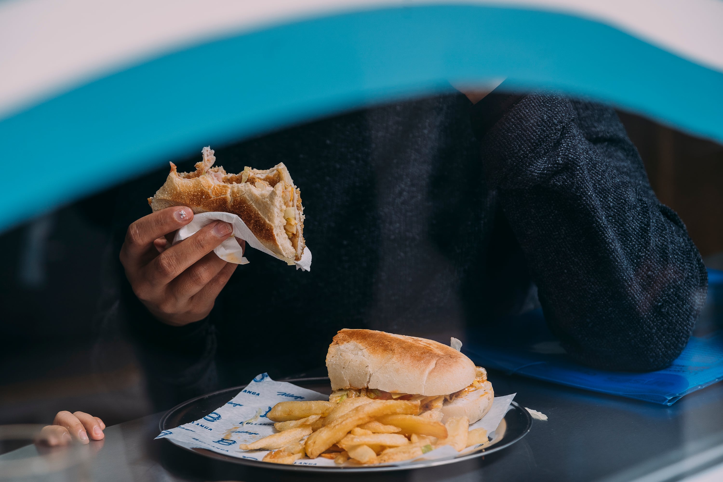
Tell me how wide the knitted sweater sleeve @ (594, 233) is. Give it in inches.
about 5.2 in
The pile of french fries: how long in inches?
about 6.4 in
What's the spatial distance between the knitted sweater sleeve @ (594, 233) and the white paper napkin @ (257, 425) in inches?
about 13.4 in
